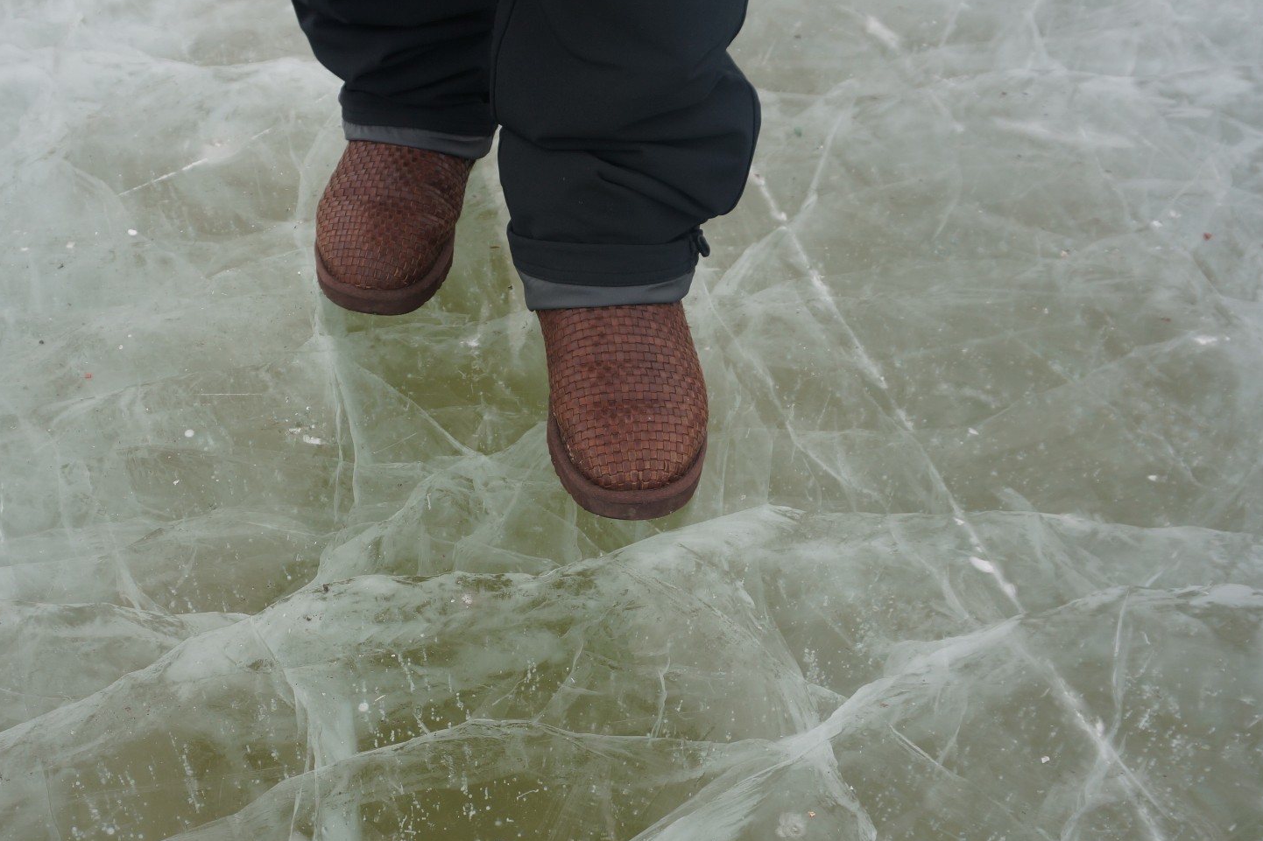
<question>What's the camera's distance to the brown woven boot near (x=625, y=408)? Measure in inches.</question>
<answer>About 34.9 inches.</answer>
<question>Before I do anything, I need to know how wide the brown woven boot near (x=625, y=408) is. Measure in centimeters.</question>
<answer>About 10.5 centimeters.</answer>
